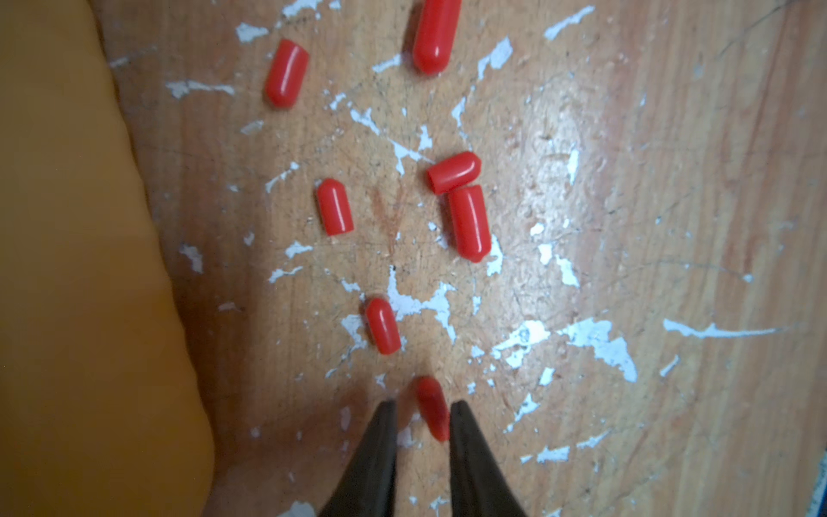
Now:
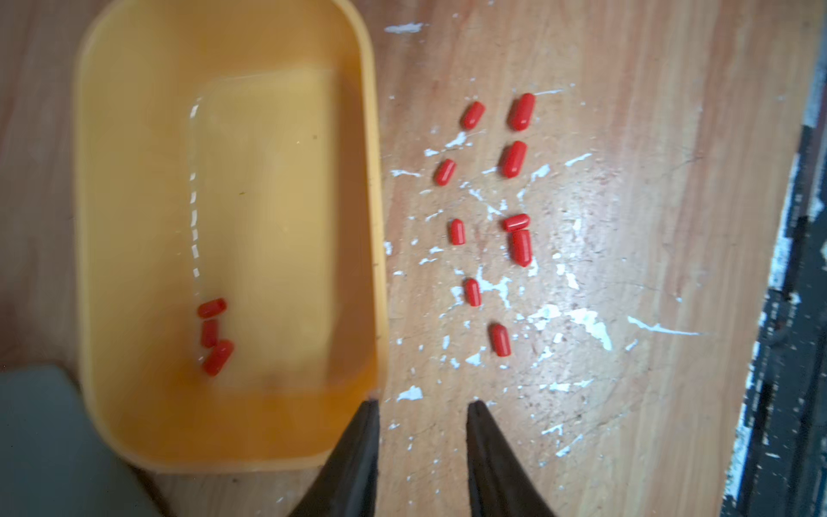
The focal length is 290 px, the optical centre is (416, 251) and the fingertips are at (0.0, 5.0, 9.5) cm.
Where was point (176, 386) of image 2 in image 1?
out of view
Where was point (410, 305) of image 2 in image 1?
[263, 365]
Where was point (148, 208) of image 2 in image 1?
out of view
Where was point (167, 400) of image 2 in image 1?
out of view
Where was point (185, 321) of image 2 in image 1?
out of view
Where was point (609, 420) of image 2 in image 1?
[634, 488]
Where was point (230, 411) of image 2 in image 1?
out of view
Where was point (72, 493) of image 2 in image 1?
out of view
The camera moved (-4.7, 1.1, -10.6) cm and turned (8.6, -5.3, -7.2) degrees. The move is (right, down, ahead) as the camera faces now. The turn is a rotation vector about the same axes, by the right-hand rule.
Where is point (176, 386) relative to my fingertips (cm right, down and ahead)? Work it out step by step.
In image 1: out of view, so can't triangulate
Depth ≈ 19.5 cm
Right of the camera ≈ -16.2 cm
Down from the camera ≈ 8.6 cm
Offset = (right, down, depth) - fingertips = (-16.2, 8.6, 19.5) - (0.0, 5.0, 9.5) = (-16.2, 3.6, 10.0) cm
Between the fingers? no
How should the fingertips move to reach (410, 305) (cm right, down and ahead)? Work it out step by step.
In image 1: (263, 365)
Lens distortion: small
Without the rotation = (263, 365) rotated by (-8.6, 5.3, 7.2) degrees = (271, 392)
Shift in x = 271 - 410 = -139 px
Pixels from centre = 271 - 416 = -145 px
Depth = (focal length * move right - pixels from centre * move ahead) / shift = (290 * (-4.7) - (-145) * (-10.6)) / (-139) = (-1363 - 1537) / (-139) = -2900 / (-139) = 20.9 cm
Right of the camera ≈ -0.5 cm
Down from the camera ≈ 3.7 cm
Offset = (right, down, depth) - fingertips = (-0.5, 3.7, 20.9) - (0.0, 5.0, 9.5) = (-0.5, -1.3, 11.4) cm
Between the fingers? no
